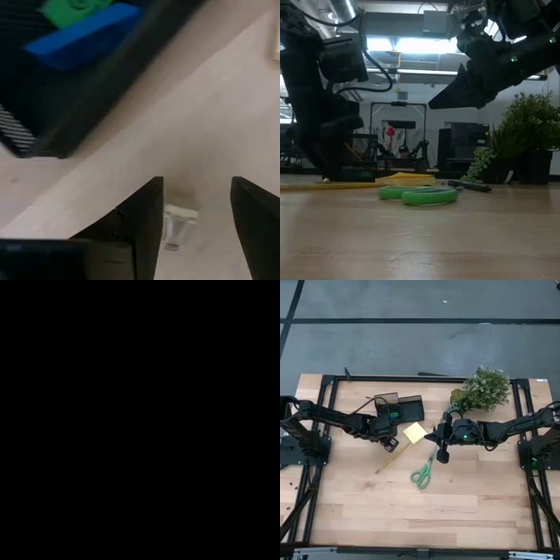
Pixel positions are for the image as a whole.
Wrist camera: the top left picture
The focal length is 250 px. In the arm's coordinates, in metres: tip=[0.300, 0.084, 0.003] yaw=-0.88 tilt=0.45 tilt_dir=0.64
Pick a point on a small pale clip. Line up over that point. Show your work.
Small pale clip: at (176, 224)
Spot straight below the gripper: (188, 185)
Error right in the image ≈ -0.005 m
Error up in the image ≈ -0.018 m
Image right, in the arm's axes = (cos(yaw), sin(yaw)) = (cos(-0.88), sin(-0.88)) = (0.637, -0.771)
Image up, in the arm's axes = (-sin(yaw), cos(yaw)) = (0.771, 0.637)
Move = error right × image right + error up × image up = -0.005 × (0.637, -0.771) + (-0.018) × (0.771, 0.637) = (-0.017, -0.008) m
Goal = tip + move = (0.300, 0.084) + (-0.017, -0.008) = (0.283, 0.076) m
Length of the move = √((-0.017)² + (-0.008)²) = 0.019 m
Already lined up (within 0.02 m)? 0.019 < 0.02, so yes
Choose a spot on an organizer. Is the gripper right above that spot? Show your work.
Organizer: at (48, 102)
Spot straight below the gripper: (188, 185)
Error right in the image ≈ -0.066 m
Error up in the image ≈ 0.040 m
Image right, in the arm's axes = (cos(yaw), sin(yaw)) = (cos(-0.88), sin(-0.88)) = (0.637, -0.771)
Image up, in the arm's axes = (-sin(yaw), cos(yaw)) = (0.771, 0.637)
Move = error right × image right + error up × image up = -0.066 × (0.637, -0.771) + 0.040 × (0.771, 0.637) = (-0.011, 0.076) m
Goal = tip + move = (0.300, 0.084) + (-0.011, 0.076) = (0.289, 0.160) m
Length of the move = √((-0.011)² + 0.076²) = 0.077 m
Lined up (within 0.02 m)? 0.077 ≥ 0.02, so no
